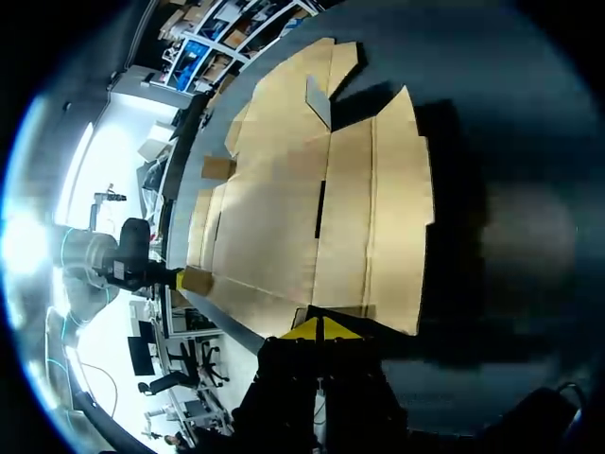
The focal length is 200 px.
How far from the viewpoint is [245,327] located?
0.198m

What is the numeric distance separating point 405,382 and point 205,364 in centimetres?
270.1

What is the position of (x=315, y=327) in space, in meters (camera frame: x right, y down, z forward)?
(-0.001, 0.042, 0.093)

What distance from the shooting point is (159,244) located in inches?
40.65

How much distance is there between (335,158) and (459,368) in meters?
0.164

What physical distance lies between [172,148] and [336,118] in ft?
11.170

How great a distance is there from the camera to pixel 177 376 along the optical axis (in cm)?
143.3

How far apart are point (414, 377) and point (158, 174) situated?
3204mm

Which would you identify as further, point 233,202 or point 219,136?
point 219,136

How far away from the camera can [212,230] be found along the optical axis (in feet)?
0.914

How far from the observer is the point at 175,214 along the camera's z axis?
59.0 centimetres

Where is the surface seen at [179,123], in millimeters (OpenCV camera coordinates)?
(-1758, -1521, 1731)

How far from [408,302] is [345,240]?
58mm

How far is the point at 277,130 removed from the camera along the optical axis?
203 mm

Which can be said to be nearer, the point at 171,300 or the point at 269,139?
the point at 269,139

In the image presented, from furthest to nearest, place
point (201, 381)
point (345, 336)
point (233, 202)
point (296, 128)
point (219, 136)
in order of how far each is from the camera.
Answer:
point (201, 381)
point (219, 136)
point (233, 202)
point (296, 128)
point (345, 336)

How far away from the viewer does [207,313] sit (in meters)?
0.278

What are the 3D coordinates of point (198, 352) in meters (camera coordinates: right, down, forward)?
(-1.733, 1.592, 2.192)

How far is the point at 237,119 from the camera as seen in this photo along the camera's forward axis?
30.3 cm

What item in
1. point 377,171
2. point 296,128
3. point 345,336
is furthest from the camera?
point 296,128

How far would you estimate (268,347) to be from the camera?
72mm

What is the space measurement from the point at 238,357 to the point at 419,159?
211.6 cm

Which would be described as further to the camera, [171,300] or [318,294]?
[171,300]
